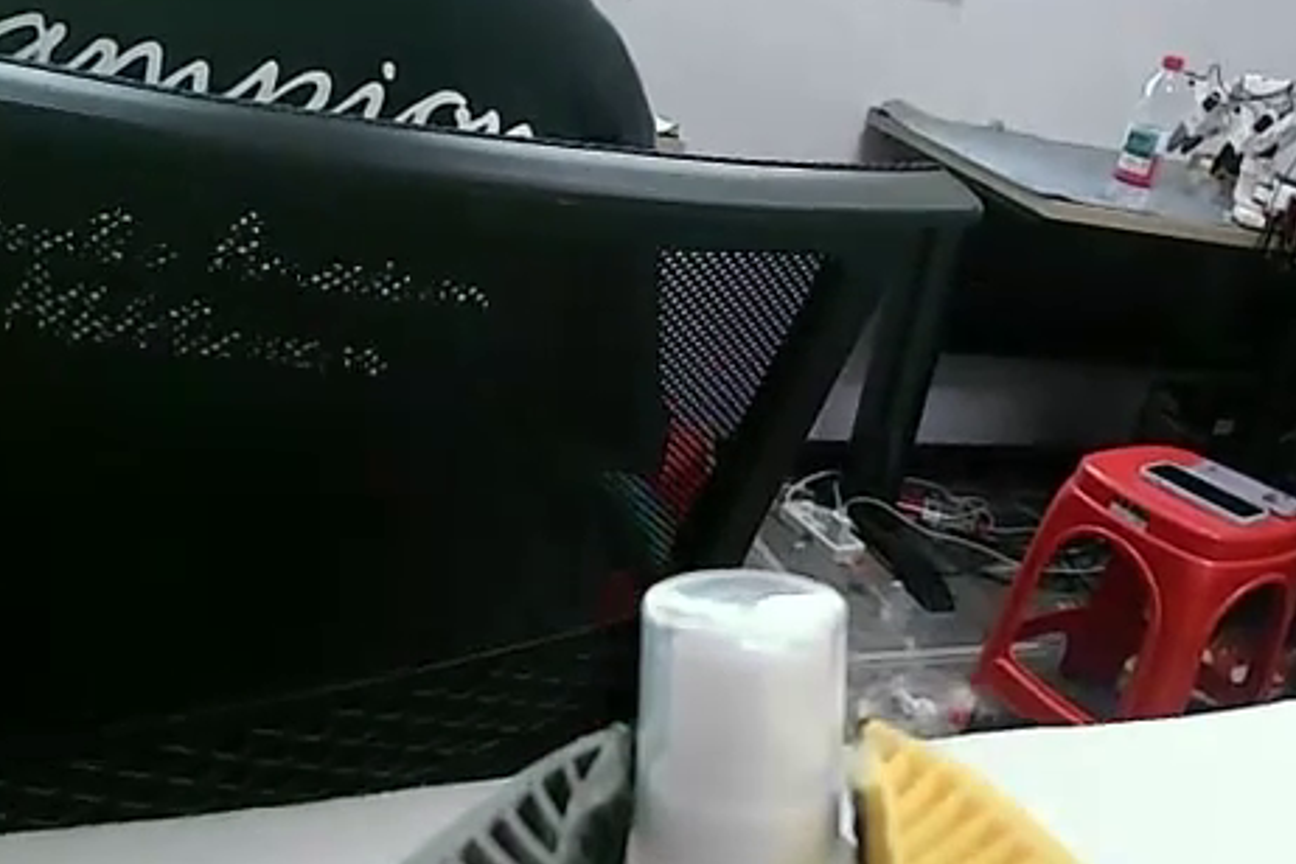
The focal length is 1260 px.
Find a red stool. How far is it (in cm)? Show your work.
Location: (1162, 562)
Endpoints: (1029, 551), (1281, 661)
Size in the image = √((1281 − 1029)² + (661 − 551)²) = 275 px
Real size ≈ 37.1 cm
Distance from the camera = focal length × real size / size in the image = 1260 × 37.1 / 275 = 170.0 cm
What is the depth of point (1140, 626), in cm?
171.8
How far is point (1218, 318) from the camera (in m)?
2.339
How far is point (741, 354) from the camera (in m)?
0.491
